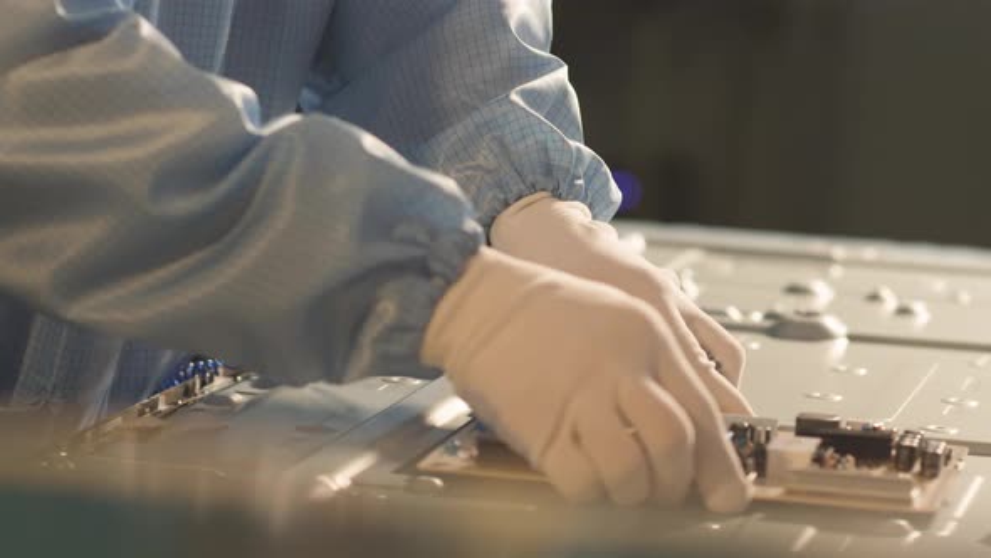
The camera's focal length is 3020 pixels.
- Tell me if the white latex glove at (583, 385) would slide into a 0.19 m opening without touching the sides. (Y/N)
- Y
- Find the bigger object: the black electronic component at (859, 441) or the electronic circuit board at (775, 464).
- the electronic circuit board
